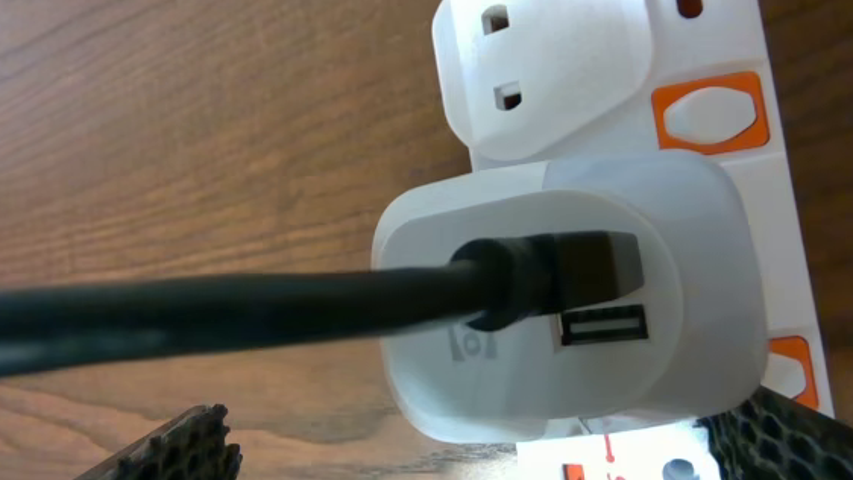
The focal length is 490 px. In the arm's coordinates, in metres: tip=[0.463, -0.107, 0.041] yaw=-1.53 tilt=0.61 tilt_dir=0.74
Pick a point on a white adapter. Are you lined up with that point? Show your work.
White adapter: pixel (503, 386)
Going straight down, the gripper lands at: (451, 434)
Error right in the picture ≈ 0.012 m
Error up in the picture ≈ 0.012 m
Picture right, in the arm's axes = (cos(yaw), sin(yaw)) = (cos(-1.53), sin(-1.53)) = (0.041, -0.999)
Picture up, in the arm's axes = (-sin(yaw), cos(yaw)) = (0.999, 0.041)
Move = error right × picture right + error up × picture up = 0.012 × (0.041, -0.999) + 0.012 × (0.999, 0.041) = (0.012, -0.011) m
Target = tip + move = (0.463, -0.107) + (0.012, -0.011) = (0.475, -0.118) m
Length of the move = √(0.012² + (-0.011)²) = 0.016 m
Lined up (within 0.02 m)? 0.016 < 0.02, so yes
